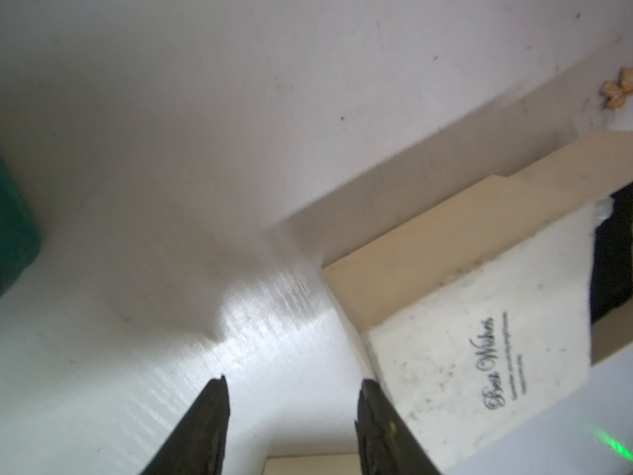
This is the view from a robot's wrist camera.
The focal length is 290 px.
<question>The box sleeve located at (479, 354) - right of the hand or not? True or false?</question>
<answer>True</answer>
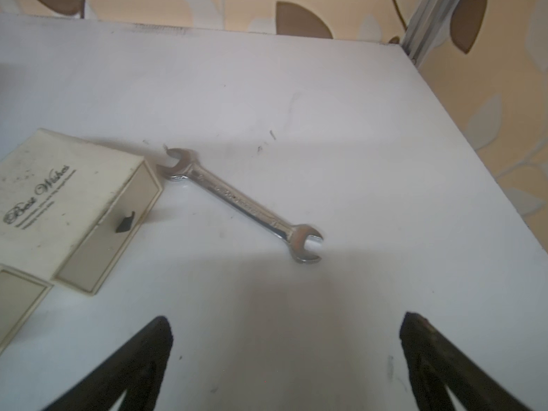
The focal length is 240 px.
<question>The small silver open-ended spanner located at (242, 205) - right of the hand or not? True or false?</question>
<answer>False</answer>
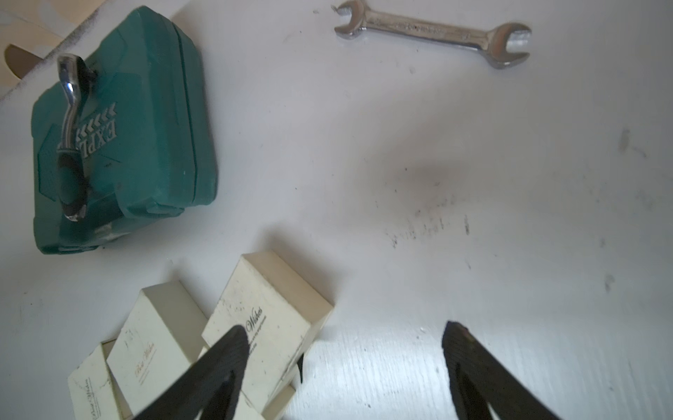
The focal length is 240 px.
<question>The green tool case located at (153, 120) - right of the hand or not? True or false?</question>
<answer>False</answer>
